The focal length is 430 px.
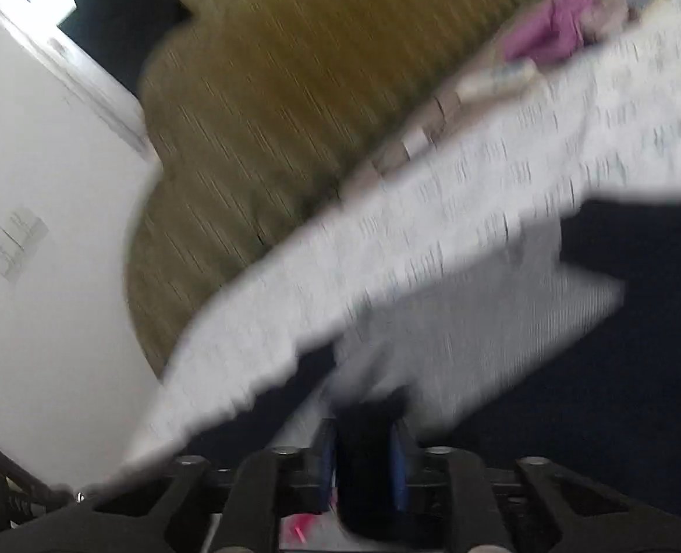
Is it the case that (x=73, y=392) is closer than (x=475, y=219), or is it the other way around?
(x=475, y=219)

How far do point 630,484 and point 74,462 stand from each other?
117.1 cm

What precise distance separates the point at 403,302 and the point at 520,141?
0.199m

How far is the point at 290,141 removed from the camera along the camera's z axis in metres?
0.998

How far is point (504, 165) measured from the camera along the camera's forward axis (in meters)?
0.368

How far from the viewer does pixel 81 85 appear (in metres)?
0.876

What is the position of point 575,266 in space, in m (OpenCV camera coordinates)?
(0.132, -0.009, 0.221)

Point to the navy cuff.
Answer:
(366, 462)

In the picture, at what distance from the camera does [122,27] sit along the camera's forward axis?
0.902m

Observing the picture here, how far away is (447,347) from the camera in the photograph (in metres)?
0.258

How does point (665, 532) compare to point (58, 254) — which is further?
point (58, 254)

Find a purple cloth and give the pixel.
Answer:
(555,25)

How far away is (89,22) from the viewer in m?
0.866

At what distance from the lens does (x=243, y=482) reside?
0.258ft

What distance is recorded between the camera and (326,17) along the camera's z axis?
1.028 m

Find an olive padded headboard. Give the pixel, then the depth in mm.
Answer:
(282, 113), 988 mm

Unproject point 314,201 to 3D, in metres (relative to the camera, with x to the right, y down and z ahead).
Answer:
(-0.063, -0.178, 1.024)

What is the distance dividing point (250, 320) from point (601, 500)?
55.5cm

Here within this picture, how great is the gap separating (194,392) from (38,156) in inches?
30.09

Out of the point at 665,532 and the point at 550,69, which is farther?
the point at 550,69
